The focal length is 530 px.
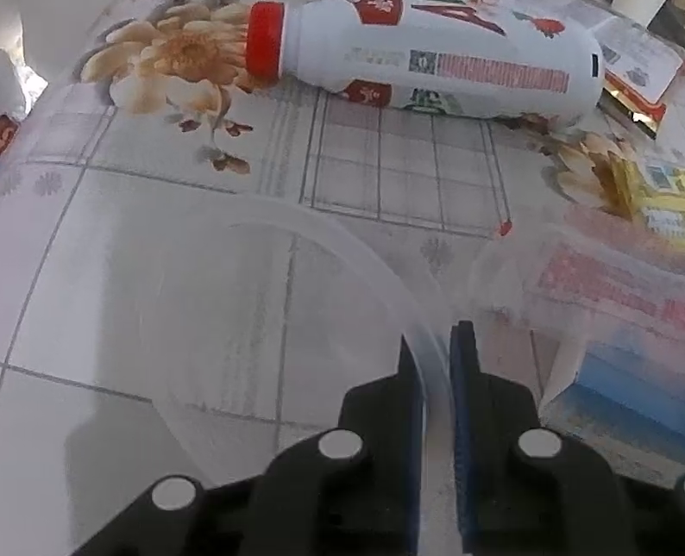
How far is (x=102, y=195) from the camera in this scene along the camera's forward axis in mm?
212

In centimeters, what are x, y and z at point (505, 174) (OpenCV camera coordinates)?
(8.7, -5.5, 27.1)

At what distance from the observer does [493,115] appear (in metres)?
0.282

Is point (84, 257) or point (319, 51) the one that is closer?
point (84, 257)

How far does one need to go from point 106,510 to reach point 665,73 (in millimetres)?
454

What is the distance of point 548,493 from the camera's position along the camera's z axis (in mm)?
72

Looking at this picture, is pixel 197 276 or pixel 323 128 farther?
pixel 323 128

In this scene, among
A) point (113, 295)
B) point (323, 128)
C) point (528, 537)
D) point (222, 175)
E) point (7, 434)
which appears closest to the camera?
point (528, 537)

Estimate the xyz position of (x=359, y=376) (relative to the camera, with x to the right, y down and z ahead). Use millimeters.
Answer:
(5, 35, 189)

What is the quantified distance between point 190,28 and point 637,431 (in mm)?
320

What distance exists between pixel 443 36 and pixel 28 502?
269 millimetres

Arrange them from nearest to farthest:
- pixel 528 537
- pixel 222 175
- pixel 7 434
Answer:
pixel 528 537 < pixel 7 434 < pixel 222 175

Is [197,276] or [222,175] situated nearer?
[197,276]

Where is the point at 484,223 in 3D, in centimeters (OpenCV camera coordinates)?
(6.8, -2.6, 24.6)

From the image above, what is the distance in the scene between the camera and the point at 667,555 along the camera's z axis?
2.39 inches

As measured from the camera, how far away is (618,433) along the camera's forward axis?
17.4cm

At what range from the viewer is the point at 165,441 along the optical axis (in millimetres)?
162

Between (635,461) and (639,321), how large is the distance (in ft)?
0.188

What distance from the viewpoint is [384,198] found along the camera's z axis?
0.244 meters

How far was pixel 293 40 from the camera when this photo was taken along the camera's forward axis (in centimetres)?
24.7

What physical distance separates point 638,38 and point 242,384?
43.2 cm

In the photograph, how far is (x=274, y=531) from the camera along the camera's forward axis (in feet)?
0.221
